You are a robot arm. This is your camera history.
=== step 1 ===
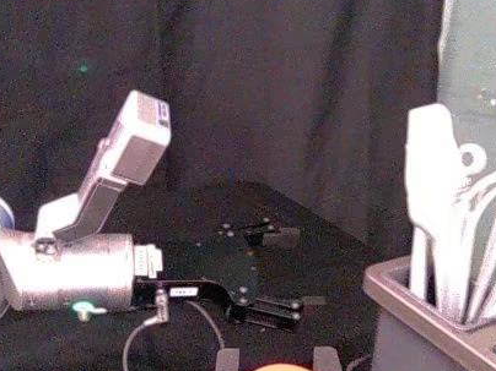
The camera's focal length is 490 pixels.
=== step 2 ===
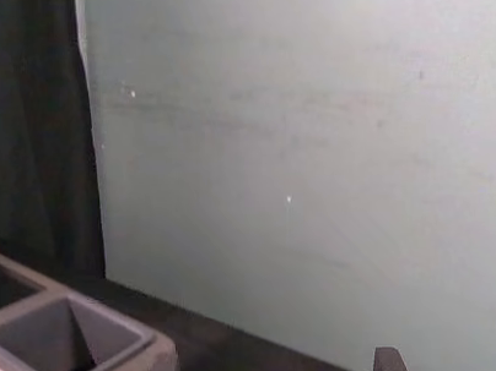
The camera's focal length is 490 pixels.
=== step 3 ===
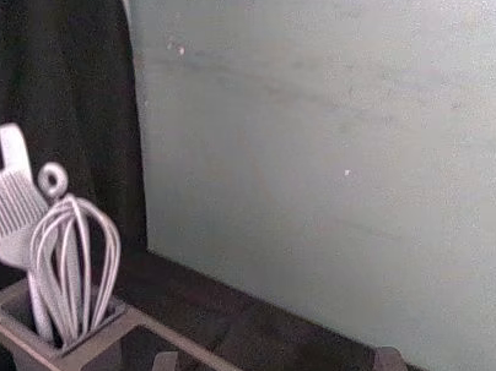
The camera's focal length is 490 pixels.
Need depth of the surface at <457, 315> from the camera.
76.7 centimetres
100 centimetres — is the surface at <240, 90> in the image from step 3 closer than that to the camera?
yes
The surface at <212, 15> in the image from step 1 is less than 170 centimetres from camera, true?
yes
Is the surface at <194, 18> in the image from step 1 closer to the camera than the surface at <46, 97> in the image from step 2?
yes
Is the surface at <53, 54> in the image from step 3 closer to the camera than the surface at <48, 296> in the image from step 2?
no
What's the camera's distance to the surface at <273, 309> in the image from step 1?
36.9 centimetres
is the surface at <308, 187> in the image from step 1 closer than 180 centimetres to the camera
yes
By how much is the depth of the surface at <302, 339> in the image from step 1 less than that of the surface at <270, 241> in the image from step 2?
32.8 centimetres
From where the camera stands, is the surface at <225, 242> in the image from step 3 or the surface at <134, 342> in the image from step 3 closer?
the surface at <134, 342> in the image from step 3
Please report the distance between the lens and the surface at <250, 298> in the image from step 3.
54.7 centimetres
